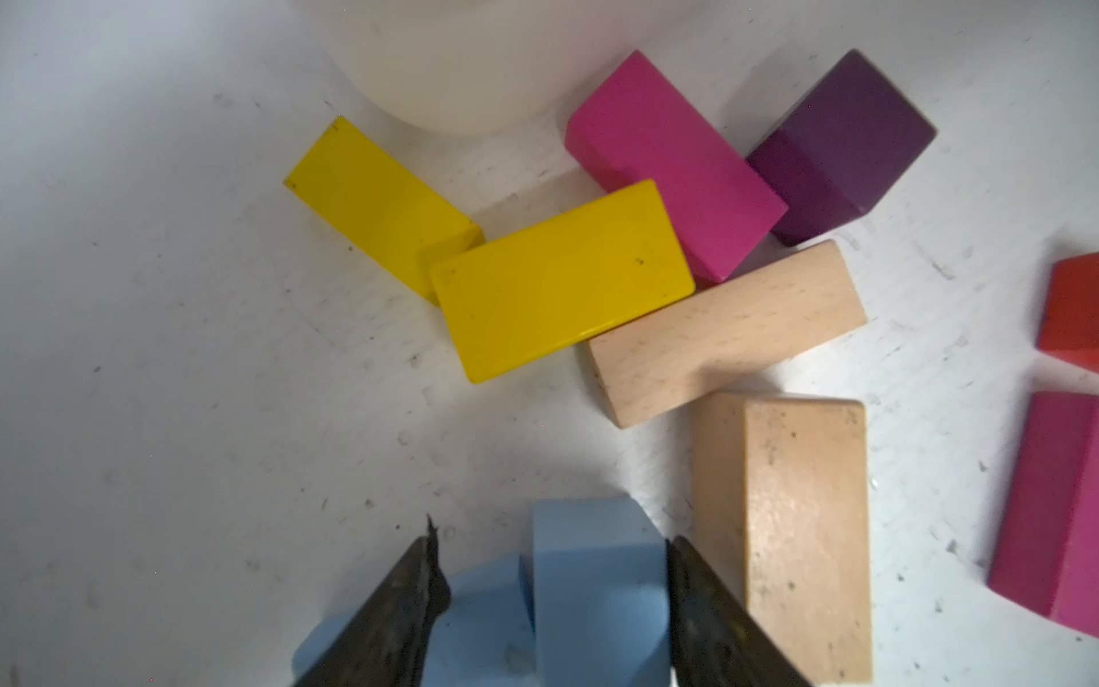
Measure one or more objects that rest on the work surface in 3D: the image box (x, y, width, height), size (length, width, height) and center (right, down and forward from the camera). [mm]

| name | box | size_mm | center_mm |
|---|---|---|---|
| purple block | [748, 50, 188, 196] | [32, 29, 29] | [74, -47, 108] |

